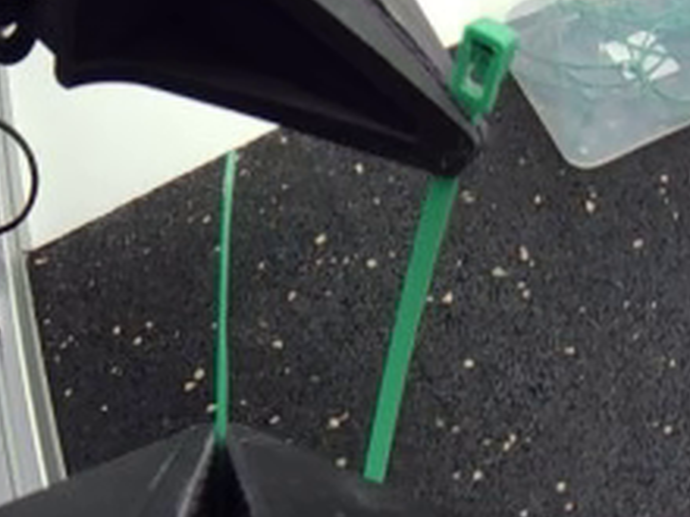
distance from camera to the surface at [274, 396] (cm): 38.3
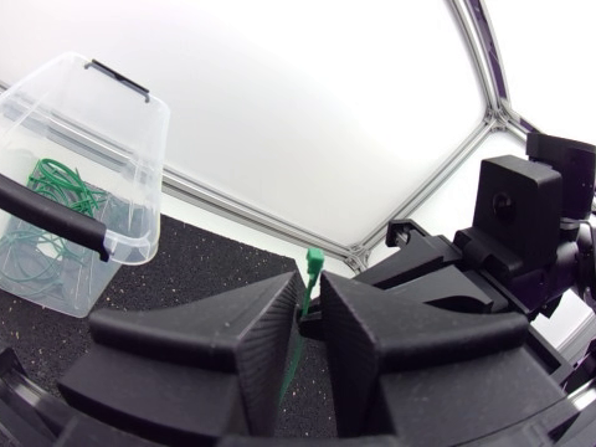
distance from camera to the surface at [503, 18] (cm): 39.2
